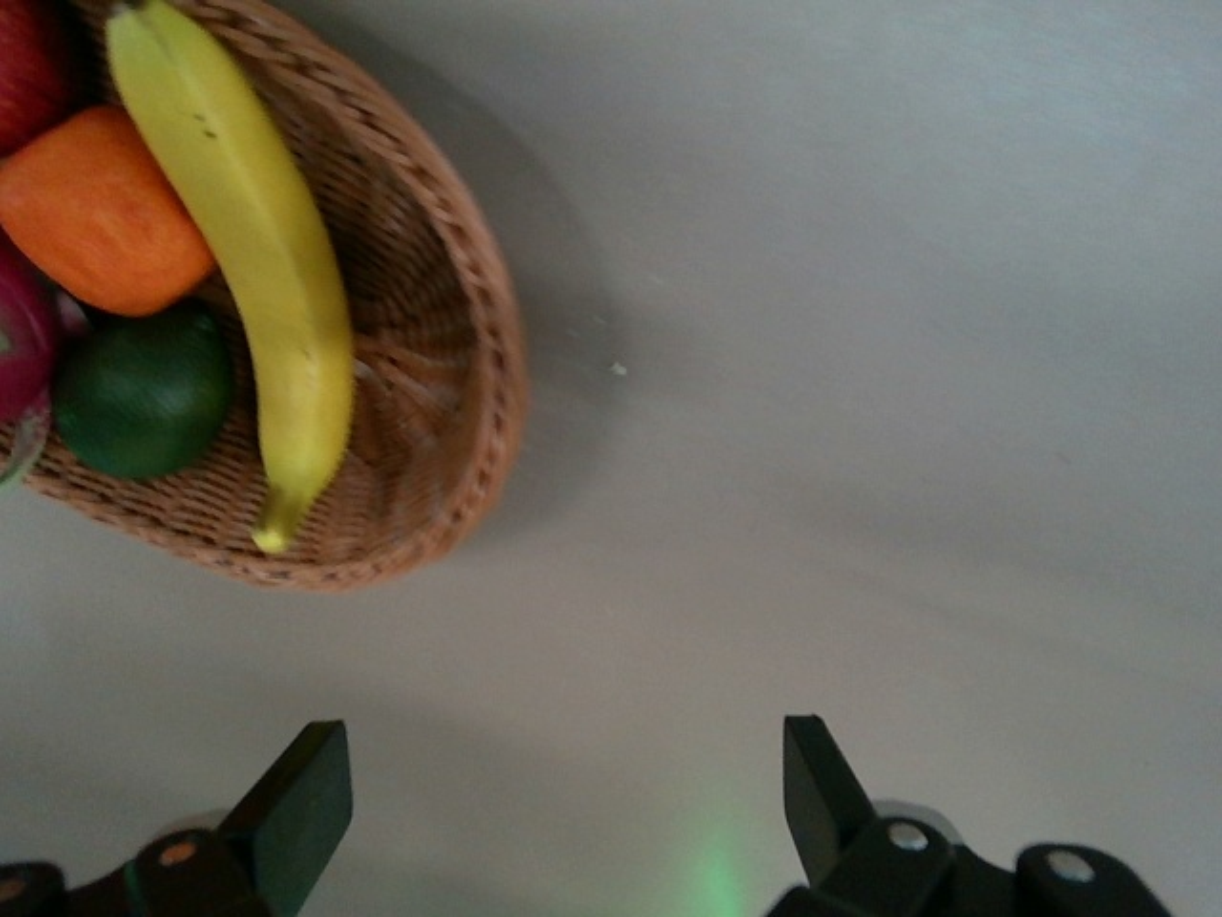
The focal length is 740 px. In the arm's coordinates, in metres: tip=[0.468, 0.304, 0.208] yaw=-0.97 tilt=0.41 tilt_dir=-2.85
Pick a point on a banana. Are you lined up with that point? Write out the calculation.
Banana: pixel (205, 125)
Spot straight below the gripper: (646, 373)
Error right in the image ≈ -0.138 m
Error up in the image ≈ 0.113 m
Image right, in the arm's axes = (cos(yaw), sin(yaw)) = (cos(-0.97), sin(-0.97)) = (0.565, -0.825)
Image up, in the arm's axes = (-sin(yaw), cos(yaw)) = (0.825, 0.565)
Move = error right × image right + error up × image up = -0.138 × (0.565, -0.825) + 0.113 × (0.825, 0.565) = (0.015, 0.178) m
New position = tip + move = (0.468, 0.304) + (0.015, 0.178) = (0.483, 0.482) m
Length of the move = √(0.015² + 0.178²) = 0.179 m
Lined up (within 0.02 m)? 0.179 ≥ 0.02, so no
